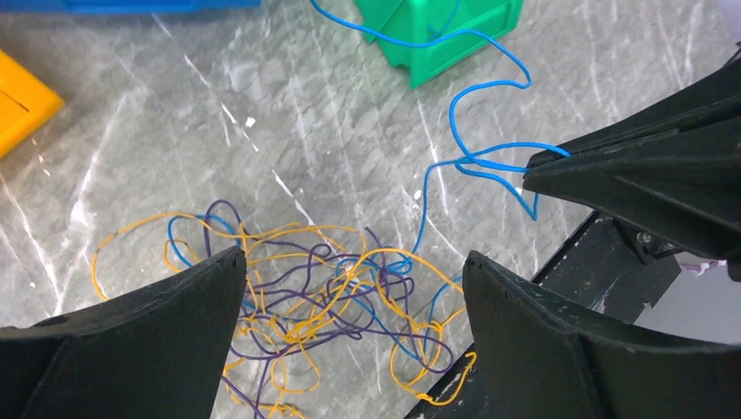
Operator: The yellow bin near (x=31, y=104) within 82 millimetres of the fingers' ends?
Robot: No
